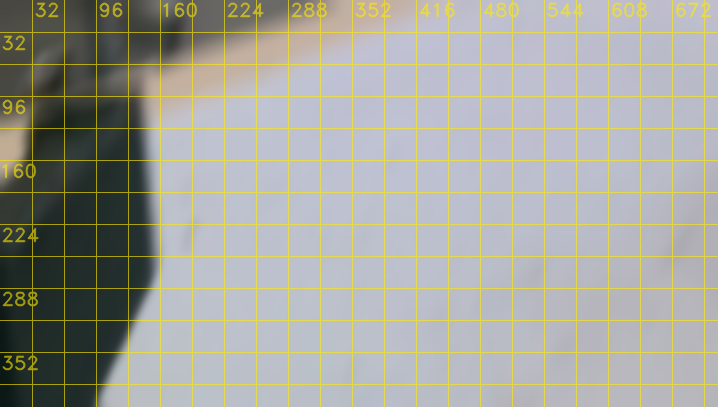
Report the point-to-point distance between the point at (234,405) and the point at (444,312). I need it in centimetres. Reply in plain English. I get 9.1 cm.
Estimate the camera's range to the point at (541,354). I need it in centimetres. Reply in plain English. That's 32.7 cm.
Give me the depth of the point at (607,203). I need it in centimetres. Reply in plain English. Roughly 40.7 cm from the viewpoint.
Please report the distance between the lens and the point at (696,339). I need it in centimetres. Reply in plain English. It's roughly 33.8 cm from the lens.
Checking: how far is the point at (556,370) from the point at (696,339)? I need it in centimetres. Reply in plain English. Best guess: 6.2 cm.
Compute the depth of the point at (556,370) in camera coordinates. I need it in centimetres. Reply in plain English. Depth: 32.2 cm.
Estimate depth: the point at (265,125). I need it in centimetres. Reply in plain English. The camera is 44.4 cm from the point at (265,125).
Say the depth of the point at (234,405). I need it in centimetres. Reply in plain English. It's 30.1 cm away.
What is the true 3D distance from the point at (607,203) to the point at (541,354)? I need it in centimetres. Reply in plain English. 11.0 cm or so.
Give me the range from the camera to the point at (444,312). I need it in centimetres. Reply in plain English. 34.3 cm, roughly.
